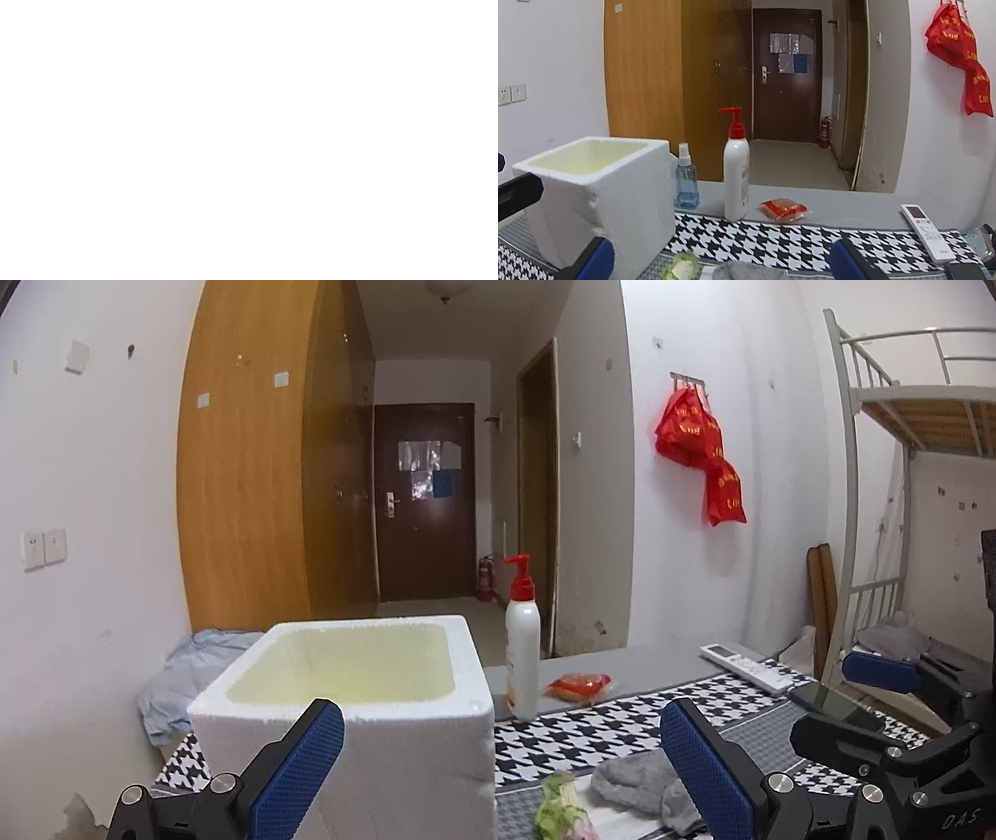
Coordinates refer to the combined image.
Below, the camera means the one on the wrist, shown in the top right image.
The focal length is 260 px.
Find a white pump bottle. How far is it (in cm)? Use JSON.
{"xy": [736, 168], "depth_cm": 42.9}
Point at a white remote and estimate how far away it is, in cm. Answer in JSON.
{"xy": [928, 233], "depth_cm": 33.6}
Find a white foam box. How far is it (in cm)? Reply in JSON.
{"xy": [603, 203], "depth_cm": 24.8}
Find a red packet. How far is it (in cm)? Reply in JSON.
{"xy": [783, 209], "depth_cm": 45.2}
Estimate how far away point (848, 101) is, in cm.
248.0
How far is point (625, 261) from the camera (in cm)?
29.0
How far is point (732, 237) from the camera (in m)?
0.416
